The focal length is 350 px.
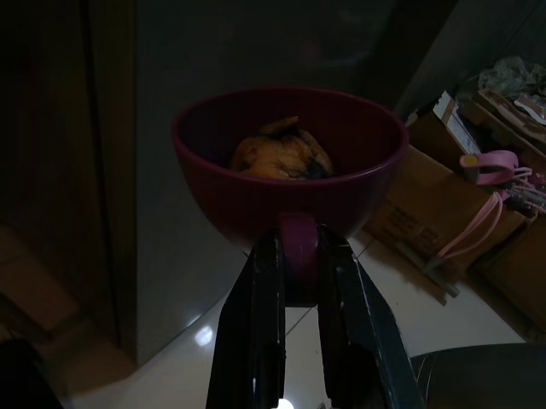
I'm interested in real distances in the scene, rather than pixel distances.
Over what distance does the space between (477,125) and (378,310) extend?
1.098 metres

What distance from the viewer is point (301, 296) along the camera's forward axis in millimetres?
95

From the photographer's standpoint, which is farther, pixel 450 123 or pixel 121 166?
pixel 450 123

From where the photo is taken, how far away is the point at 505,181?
2.909 ft

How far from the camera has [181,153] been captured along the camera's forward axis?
12.1 centimetres

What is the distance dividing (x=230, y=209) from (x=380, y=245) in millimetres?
1098

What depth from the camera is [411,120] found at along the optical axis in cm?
99.3

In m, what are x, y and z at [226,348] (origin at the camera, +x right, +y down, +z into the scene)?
(-0.010, 0.029, 0.068)

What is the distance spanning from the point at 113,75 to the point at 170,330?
0.619 m

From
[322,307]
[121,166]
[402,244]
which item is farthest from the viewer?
[402,244]

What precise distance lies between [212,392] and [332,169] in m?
0.109

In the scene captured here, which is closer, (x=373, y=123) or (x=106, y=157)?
(x=373, y=123)

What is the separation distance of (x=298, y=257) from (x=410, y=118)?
1.011m

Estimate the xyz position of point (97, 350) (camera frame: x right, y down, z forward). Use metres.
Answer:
(-0.397, 0.330, 0.767)

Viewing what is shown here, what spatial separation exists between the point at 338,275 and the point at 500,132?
3.605 feet

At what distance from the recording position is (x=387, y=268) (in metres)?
1.083

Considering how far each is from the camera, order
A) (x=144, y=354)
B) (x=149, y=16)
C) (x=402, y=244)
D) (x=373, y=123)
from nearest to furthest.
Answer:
(x=373, y=123) → (x=149, y=16) → (x=144, y=354) → (x=402, y=244)

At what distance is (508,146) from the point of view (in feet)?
3.160

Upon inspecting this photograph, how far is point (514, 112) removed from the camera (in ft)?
3.475

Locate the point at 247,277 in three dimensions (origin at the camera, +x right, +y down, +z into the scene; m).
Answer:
(-0.007, 0.019, 0.087)

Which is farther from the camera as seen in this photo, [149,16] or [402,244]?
[402,244]

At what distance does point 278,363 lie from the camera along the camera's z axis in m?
0.066

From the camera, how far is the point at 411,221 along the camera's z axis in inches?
41.66
